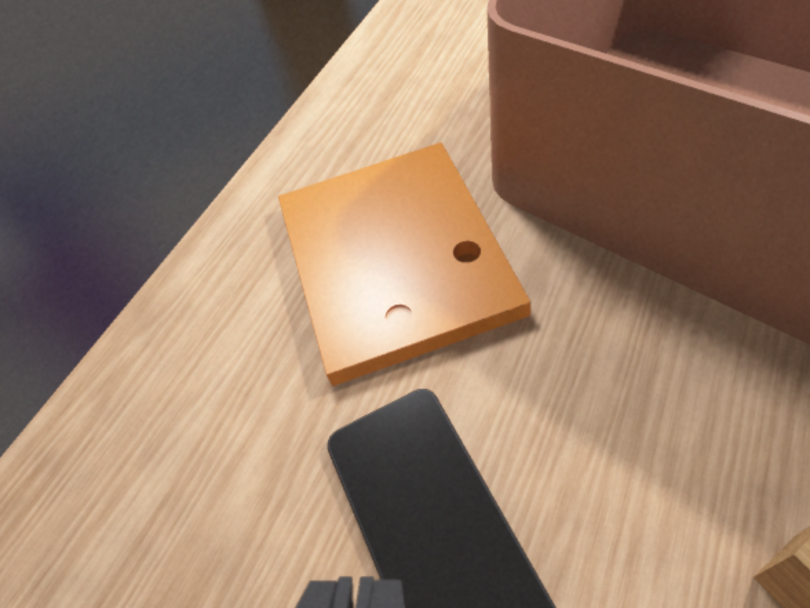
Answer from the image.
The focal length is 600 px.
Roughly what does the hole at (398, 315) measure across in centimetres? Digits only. 2
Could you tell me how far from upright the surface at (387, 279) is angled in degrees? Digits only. 90
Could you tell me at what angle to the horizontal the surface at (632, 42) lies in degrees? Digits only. 0
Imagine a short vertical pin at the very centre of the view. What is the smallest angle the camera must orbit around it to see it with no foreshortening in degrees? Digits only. 56
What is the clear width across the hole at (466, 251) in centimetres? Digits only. 2
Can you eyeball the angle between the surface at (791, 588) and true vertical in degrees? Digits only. 0
